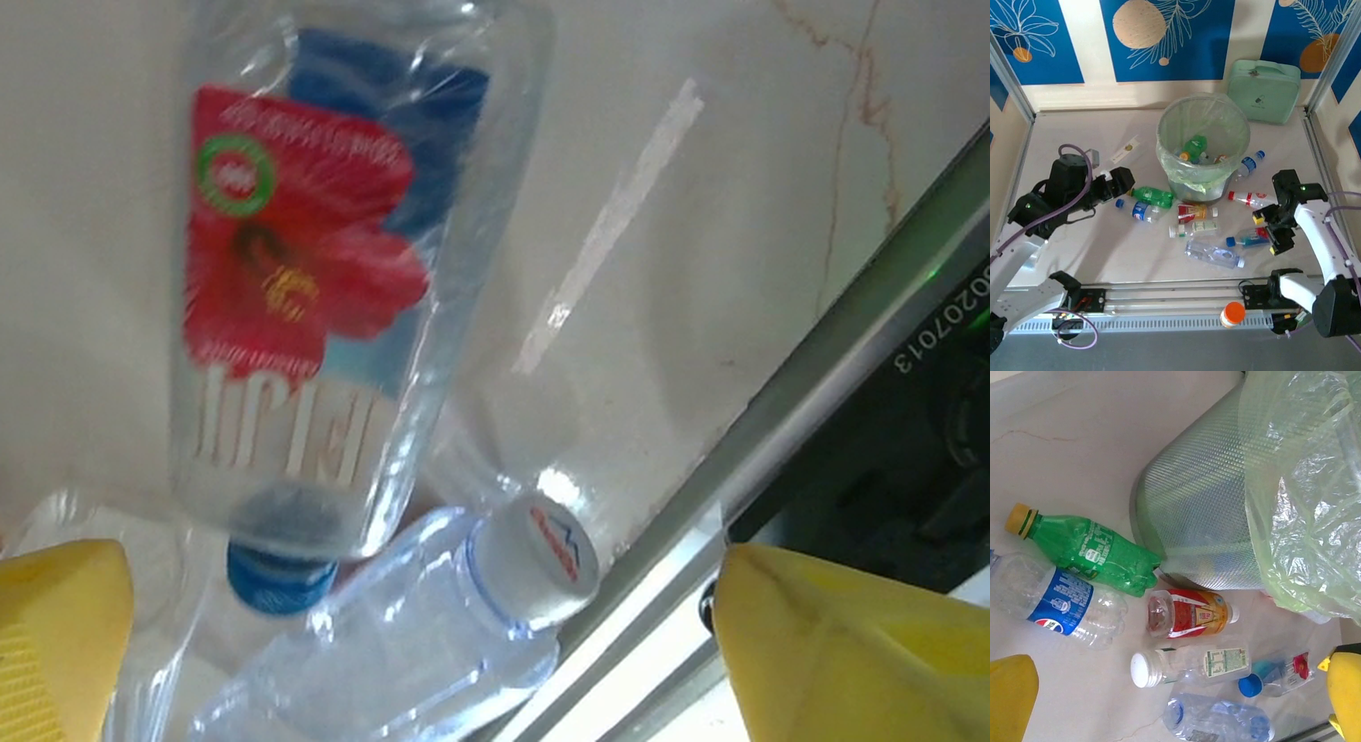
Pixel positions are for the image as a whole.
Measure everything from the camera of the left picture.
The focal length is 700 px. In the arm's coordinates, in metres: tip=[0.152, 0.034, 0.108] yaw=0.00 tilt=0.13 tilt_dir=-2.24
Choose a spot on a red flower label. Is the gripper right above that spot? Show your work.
Red flower label: pixel (321, 293)
Spot straight below the gripper: (455, 262)
Offset right in the image: about -0.020 m
Offset up in the image: about 0.021 m (measured parallel to the ground, though from here the point appears below the landing spot)
Image right, in the arm's axes = (cos(yaw), sin(yaw)) = (cos(0.00), sin(0.00)) = (1.000, 0.000)
Image up, in the arm's axes = (-sin(yaw), cos(yaw)) = (0.000, 1.000)
Move = offset right * image right + offset up * image up = -0.020 * (1.000, 0.000) + 0.021 * (0.000, 1.000) = (-0.020, 0.021) m
Goal = tip + move = (0.152, 0.034) + (-0.020, 0.021) = (0.132, 0.055) m
Distance to move = sqrt((-0.020)^2 + 0.021^2) = 0.029 m
Lined up (within 0.02 m)? 0.029 >= 0.02, so no
